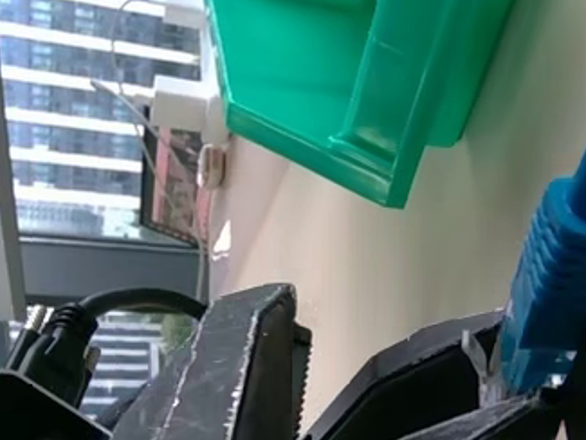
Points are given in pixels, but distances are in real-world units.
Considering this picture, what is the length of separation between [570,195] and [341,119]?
0.593 feet

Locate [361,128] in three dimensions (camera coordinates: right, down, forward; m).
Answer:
(0.023, -0.029, 0.231)

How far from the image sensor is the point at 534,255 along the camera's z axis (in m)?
0.08

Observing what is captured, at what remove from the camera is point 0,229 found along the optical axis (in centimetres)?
101.2

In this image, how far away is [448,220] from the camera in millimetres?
259

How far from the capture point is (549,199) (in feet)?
0.25

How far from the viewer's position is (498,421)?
0.289 ft

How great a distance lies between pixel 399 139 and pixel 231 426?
0.18 m

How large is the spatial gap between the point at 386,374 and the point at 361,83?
0.401 ft

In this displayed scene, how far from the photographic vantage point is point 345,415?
0.14 m

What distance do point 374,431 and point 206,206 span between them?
78.3 cm

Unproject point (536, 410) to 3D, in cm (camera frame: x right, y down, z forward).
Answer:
(3.2, 2.5, 8.8)

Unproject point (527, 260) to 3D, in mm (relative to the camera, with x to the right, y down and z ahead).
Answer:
(28, 5, 83)

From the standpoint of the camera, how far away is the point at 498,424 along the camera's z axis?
0.288ft

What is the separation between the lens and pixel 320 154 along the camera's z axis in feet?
0.77

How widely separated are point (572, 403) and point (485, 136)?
0.16 metres

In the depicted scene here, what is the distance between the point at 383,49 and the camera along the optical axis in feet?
0.72
